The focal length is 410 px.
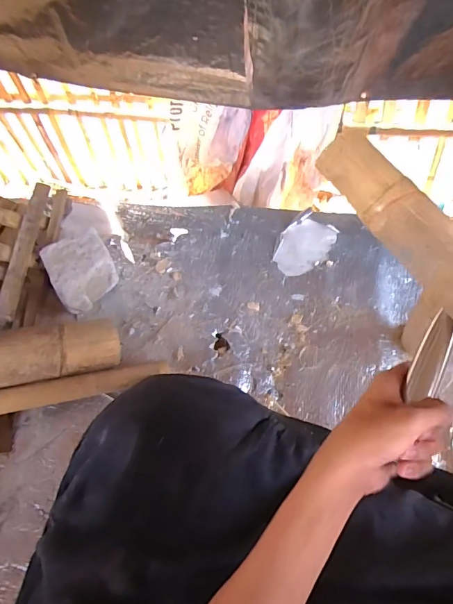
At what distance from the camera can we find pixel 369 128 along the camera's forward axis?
1.32 metres

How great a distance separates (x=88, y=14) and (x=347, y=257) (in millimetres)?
911

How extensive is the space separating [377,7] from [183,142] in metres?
0.69

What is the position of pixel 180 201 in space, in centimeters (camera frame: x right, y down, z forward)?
(-16.4, -36.2, 149.4)

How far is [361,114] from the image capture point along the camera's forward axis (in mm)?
1324

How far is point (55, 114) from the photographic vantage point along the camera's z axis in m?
1.57

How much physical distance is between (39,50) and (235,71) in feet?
2.08

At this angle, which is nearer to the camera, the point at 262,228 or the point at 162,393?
the point at 162,393

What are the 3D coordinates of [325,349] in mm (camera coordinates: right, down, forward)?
(173, 83, 725)

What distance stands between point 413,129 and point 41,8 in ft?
3.73

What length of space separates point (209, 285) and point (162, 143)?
1.00m

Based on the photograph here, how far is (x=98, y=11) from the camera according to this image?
3.434ft

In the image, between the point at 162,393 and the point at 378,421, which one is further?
the point at 162,393

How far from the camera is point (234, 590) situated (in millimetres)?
358

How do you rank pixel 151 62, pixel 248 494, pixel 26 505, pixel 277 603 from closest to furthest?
pixel 277 603 → pixel 248 494 → pixel 26 505 → pixel 151 62

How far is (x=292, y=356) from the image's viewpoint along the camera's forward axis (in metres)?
0.72

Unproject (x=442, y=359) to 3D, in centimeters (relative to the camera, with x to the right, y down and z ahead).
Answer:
(20.8, 5.5, 39.8)

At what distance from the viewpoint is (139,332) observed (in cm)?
76.2

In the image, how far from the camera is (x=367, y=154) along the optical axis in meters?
0.40

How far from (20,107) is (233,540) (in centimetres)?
174.8

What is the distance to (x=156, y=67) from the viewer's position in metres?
1.14

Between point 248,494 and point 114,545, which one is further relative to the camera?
point 248,494

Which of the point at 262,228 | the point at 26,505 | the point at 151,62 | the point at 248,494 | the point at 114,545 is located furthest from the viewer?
the point at 151,62
